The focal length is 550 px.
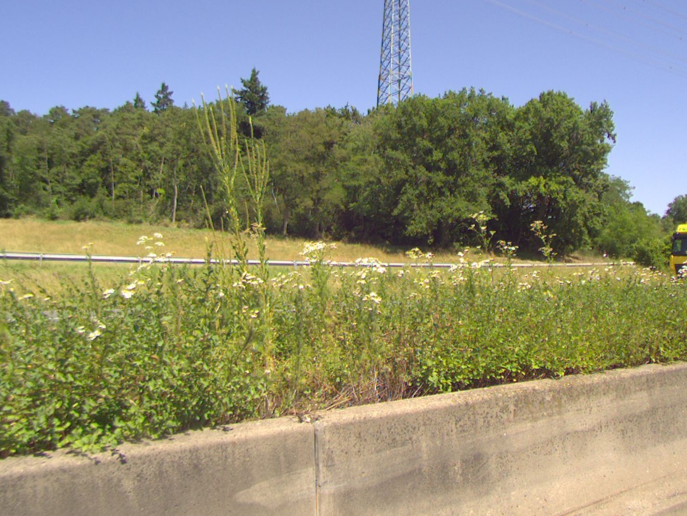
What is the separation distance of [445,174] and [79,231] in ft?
158

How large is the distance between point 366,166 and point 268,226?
55.3 feet

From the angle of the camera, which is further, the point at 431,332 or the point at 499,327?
the point at 431,332

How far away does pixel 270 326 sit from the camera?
3707 mm

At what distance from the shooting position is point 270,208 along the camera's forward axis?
79.6m

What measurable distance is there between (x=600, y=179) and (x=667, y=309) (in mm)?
68511

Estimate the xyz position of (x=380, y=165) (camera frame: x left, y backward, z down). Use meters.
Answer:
(-4.84, -71.83, -11.56)

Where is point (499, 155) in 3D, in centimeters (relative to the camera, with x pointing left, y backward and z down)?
(-1989, -7025, -1255)

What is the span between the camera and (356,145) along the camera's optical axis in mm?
77818

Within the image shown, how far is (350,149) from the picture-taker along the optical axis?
250ft

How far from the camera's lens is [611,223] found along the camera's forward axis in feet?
218

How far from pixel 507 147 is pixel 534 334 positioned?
208 ft

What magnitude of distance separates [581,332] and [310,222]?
7008 centimetres

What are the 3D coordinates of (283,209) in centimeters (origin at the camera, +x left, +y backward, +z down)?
(819, -7547, -639)

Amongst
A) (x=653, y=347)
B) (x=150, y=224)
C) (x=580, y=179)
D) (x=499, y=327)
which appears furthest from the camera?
(x=150, y=224)

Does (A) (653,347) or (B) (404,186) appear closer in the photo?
(A) (653,347)

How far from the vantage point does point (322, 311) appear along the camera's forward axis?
3710mm

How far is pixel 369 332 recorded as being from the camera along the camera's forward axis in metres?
3.95

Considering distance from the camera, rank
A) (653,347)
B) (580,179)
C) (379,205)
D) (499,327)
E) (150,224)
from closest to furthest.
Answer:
(499,327), (653,347), (379,205), (580,179), (150,224)

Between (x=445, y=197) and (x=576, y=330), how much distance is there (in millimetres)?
54267

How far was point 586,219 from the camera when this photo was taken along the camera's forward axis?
58982 millimetres

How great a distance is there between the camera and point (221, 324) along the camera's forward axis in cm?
301

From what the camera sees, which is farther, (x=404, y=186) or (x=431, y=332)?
(x=404, y=186)
